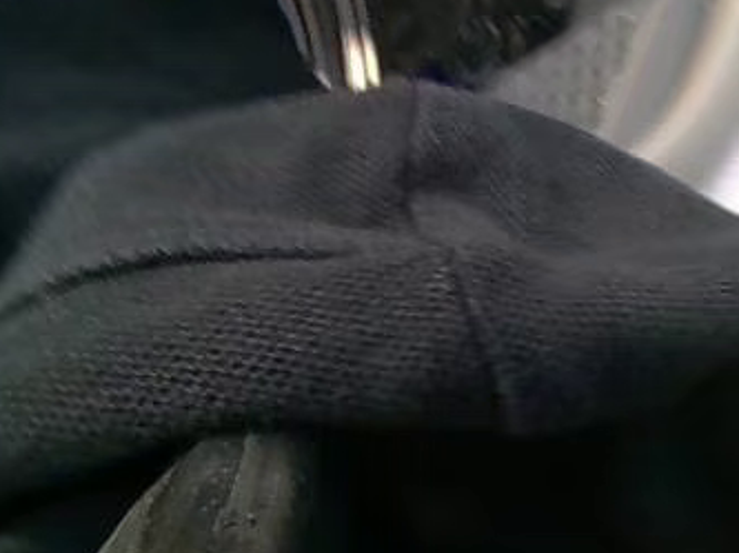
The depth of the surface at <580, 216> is 9.2 cm.
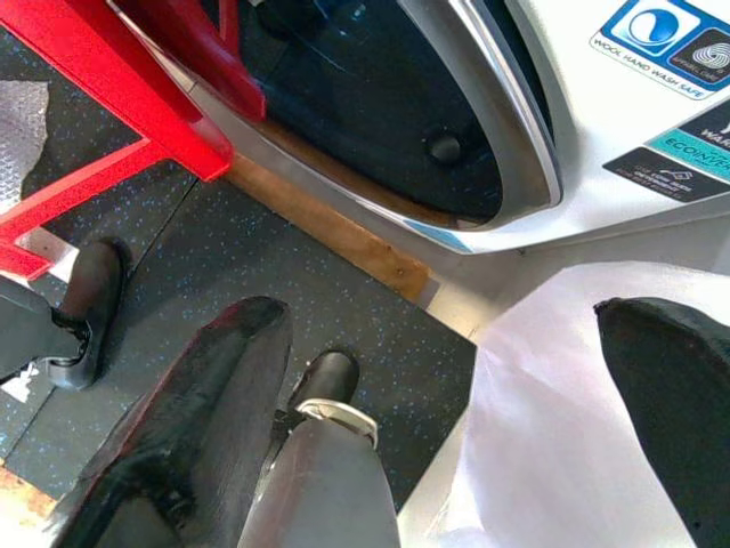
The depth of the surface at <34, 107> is 65.3 cm.
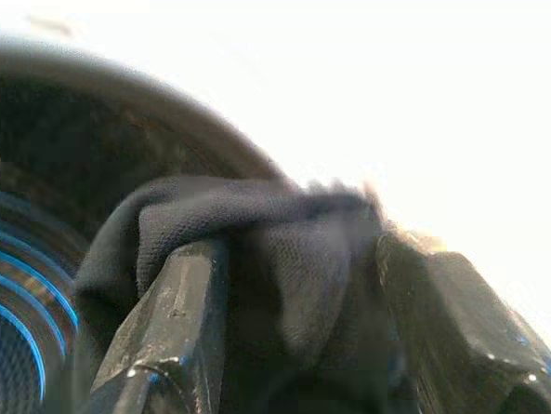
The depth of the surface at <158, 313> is 6.3 cm.
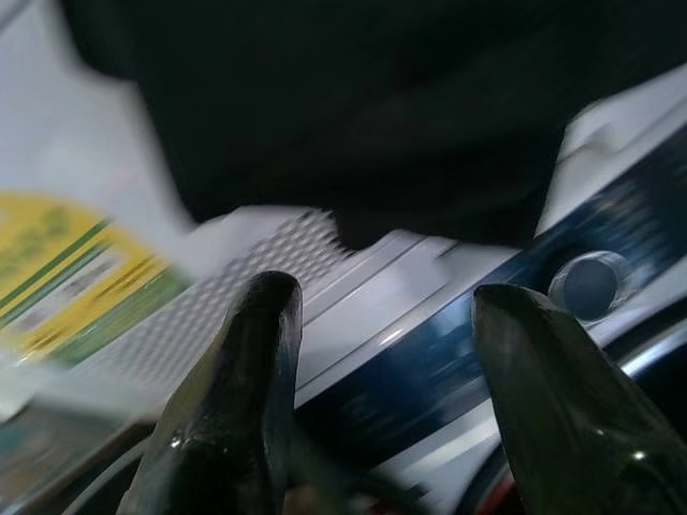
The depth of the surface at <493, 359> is 9.1 cm.
